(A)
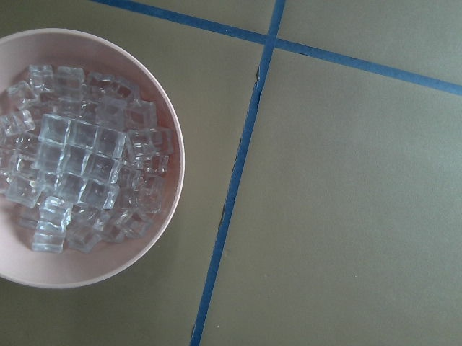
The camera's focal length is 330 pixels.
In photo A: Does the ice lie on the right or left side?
Left
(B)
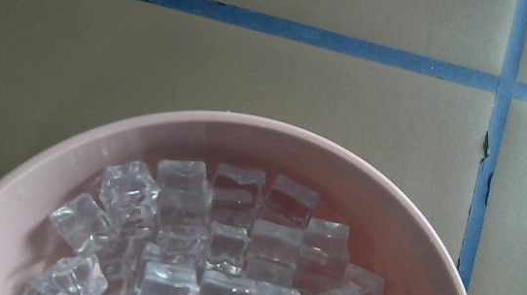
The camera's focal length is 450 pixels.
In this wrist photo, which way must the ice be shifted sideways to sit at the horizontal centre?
Right
